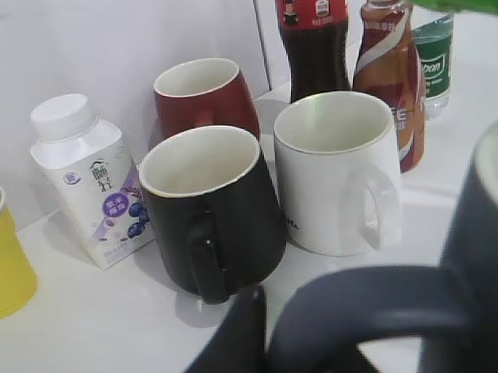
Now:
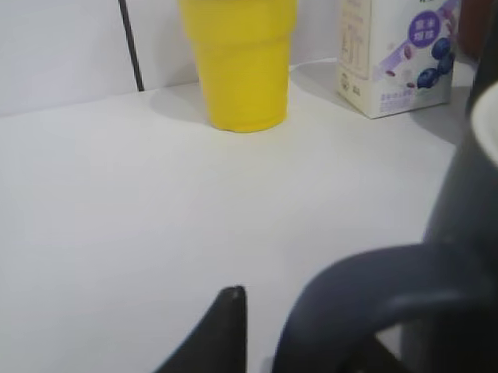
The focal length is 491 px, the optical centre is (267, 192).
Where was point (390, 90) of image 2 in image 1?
[109, 249]
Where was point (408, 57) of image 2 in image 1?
[112, 225]
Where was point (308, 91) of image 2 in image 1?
[58, 248]
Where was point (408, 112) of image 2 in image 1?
[132, 253]
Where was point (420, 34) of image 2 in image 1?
[114, 209]
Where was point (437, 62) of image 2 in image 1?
[137, 218]
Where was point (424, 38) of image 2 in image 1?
[118, 210]
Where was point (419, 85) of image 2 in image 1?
[131, 236]
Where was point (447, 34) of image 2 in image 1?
[136, 199]
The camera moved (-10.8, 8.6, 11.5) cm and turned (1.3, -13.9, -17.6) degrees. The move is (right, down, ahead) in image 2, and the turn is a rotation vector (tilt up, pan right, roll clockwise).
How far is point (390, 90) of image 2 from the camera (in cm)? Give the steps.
Same point in image 1: (109, 249)
Lens distortion: small
With the camera's turn undone = (109, 249) rotated by (-1.3, 13.9, 17.6) degrees = (220, 227)
Parallax in x = 220 − 390 = -170 px
Pixels from centre = 220 − 267 = -47 px
Depth = (focal length × move right − pixels from centre × move ahead) ÷ parallax = (491 × (-10.8) − (-47) × 11.5) ÷ (-170) = (-5302.8 − (-540.5)) ÷ (-170) = -4762.3 ÷ (-170) = 28.0 cm
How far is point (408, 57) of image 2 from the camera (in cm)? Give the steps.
Same point in image 1: (112, 225)
Lens distortion: small
With the camera's turn undone = (112, 225) rotated by (-1.3, 13.9, 17.6) degrees = (230, 206)
Parallax in x = 230 − 408 = -178 px
Pixels from centre = 230 − 267 = -37 px
Depth = (focal length × move right − pixels from centre × move ahead) ÷ parallax = (491 × (-10.8) − (-37) × 11.5) ÷ (-178) = (-5302.8 − (-425.5)) ÷ (-178) = -4877.3 ÷ (-178) = 27.4 cm
